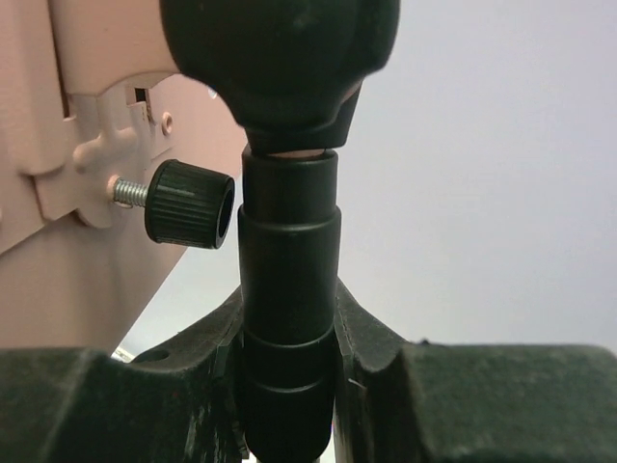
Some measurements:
Tell me which of point (115, 150) and point (596, 172) is more distant from the lens. Format: JSON
Answer: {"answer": "point (596, 172)"}
Check whether point (130, 349) lies at a greater depth than point (516, 35). Format: JSON
Answer: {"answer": true}
How far apart, point to point, are point (25, 120) and point (516, 35), in mm? Format: JSON
Answer: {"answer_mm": 469}
How far does the camera sit from point (25, 120), in mm? Format: JSON
Answer: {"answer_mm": 75}
please estimate depth for point (369, 102)
Measure in mm. Format: JSON
Answer: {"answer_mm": 446}
From where this photo was taken, how far away is point (477, 175), in mm? Format: JSON
Answer: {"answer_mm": 434}
